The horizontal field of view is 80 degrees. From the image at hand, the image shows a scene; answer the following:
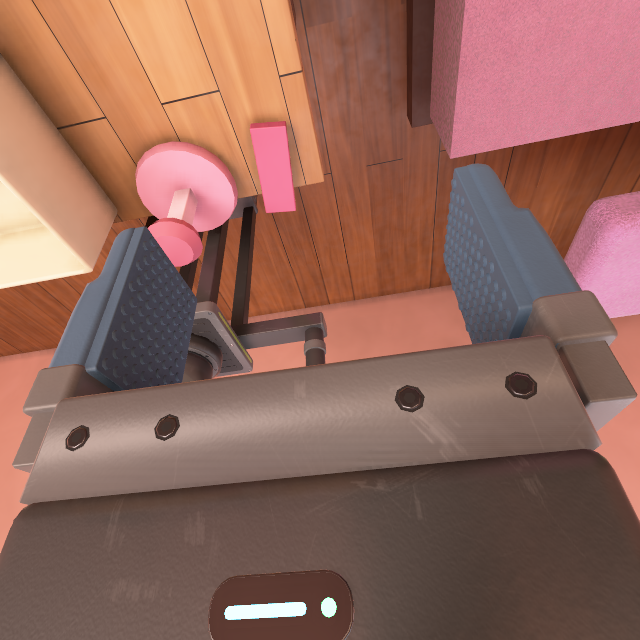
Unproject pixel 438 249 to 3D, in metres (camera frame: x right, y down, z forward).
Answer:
(0.539, -0.321, 1.716)

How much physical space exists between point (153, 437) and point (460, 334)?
180.8cm

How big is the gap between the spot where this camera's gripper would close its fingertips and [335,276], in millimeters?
1706

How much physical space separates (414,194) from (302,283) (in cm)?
66.8

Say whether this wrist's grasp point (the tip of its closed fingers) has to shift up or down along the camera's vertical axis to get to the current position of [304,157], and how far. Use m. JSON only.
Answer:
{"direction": "up", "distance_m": 0.218}

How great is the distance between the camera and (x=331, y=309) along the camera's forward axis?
196.9cm

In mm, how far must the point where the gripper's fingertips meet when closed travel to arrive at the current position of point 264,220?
1474

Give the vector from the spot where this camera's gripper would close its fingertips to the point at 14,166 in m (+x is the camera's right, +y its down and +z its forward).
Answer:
(-0.347, -0.151, 0.306)

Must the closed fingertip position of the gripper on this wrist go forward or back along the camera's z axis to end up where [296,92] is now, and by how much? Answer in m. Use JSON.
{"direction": "forward", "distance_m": 0.365}

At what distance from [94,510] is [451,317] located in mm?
1867

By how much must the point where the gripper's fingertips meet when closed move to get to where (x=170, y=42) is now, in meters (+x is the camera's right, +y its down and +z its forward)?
(-0.171, -0.300, 0.314)

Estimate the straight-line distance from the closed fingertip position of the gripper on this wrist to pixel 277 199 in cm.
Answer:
50.7

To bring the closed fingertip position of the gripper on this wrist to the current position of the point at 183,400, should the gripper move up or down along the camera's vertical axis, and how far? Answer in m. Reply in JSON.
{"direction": "down", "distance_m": 0.041}

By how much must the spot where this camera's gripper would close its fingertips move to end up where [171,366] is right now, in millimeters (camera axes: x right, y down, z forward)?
(-43, 41, -7)

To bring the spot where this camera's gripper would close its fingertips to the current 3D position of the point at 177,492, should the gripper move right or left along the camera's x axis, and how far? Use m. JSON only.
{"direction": "left", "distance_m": 0.018}

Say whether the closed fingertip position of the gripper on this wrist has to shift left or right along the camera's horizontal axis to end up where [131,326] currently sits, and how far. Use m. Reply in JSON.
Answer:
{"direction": "left", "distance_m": 0.047}

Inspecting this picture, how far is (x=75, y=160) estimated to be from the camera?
0.536m

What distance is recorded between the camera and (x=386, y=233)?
63.96 inches

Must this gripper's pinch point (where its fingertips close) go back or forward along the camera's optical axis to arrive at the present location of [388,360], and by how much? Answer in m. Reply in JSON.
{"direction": "back", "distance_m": 0.061}

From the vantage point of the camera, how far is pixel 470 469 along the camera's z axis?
5.5 centimetres
